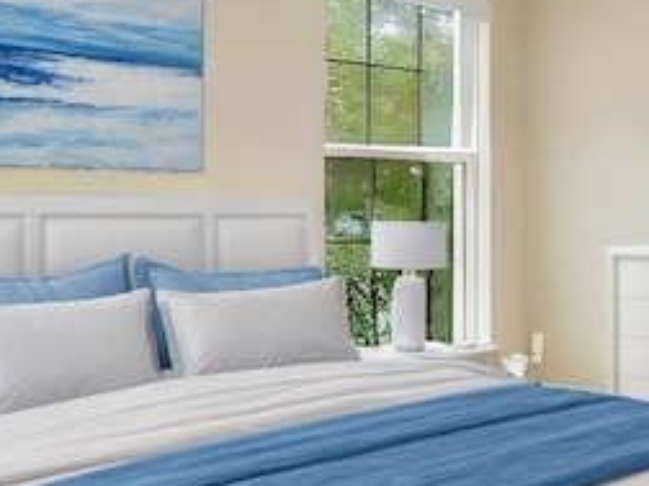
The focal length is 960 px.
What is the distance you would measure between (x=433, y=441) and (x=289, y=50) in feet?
7.78

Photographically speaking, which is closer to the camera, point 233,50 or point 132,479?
point 132,479

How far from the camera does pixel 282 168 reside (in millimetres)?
4220

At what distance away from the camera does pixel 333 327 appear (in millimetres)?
3474

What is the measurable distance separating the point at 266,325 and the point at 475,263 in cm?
191

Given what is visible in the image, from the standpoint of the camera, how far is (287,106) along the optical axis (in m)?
4.23

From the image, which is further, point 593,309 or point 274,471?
point 593,309

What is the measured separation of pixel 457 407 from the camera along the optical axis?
2615mm

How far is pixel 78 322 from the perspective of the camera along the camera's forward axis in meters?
3.06

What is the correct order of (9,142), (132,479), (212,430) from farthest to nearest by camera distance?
(9,142) → (212,430) → (132,479)

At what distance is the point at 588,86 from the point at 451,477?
3.22 metres

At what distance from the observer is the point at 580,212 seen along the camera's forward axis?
4808 mm

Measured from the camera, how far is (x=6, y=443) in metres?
2.43

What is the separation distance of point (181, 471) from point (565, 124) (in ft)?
11.1

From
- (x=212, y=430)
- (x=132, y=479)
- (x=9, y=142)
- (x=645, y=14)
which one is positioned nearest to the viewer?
(x=132, y=479)

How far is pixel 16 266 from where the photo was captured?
11.6 ft

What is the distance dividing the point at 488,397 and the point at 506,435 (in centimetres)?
43

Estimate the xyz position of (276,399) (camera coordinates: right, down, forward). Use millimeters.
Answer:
(-118, 427, 2698)

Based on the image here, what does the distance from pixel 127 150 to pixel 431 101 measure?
1.61 meters

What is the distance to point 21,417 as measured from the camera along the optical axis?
106 inches

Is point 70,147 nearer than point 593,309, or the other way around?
point 70,147

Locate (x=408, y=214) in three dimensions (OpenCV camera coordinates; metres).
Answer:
(0.42, -0.14, 4.74)

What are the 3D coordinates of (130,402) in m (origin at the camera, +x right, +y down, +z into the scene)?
(-0.50, 0.43, 2.73)
